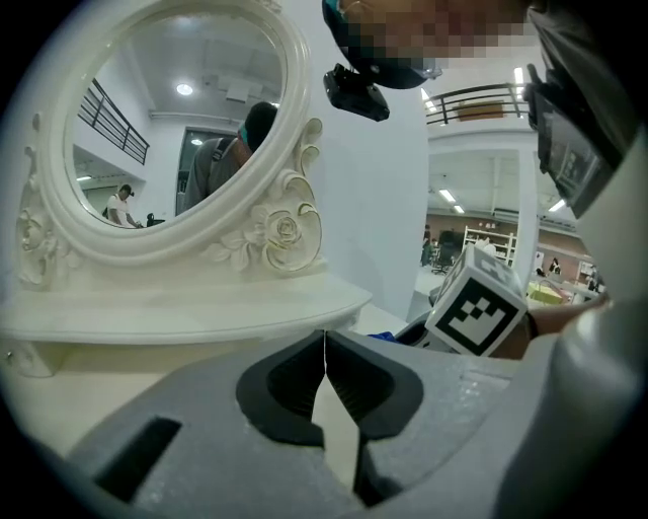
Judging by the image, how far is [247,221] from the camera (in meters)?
0.24

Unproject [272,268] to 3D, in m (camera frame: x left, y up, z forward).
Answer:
(0.096, -0.021, 0.280)

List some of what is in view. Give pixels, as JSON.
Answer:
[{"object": "mirror", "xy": [172, 122]}]

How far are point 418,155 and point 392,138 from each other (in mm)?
269

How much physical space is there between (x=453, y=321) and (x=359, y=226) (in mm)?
369

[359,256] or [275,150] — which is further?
[359,256]

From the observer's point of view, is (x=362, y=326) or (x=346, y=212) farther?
(x=346, y=212)

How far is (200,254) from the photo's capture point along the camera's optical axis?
20.7cm

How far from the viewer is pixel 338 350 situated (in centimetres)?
8.6

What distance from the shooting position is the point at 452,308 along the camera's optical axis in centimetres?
10.1

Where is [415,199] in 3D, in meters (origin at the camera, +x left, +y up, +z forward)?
(-0.428, 0.270, 0.629)

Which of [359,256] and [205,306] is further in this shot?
[359,256]

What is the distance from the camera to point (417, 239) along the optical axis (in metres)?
0.71

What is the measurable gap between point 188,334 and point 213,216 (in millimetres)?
162

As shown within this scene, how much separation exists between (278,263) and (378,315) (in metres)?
0.27

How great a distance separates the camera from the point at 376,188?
0.45m

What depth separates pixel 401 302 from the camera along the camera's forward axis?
0.74 metres

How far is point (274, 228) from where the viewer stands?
0.25m
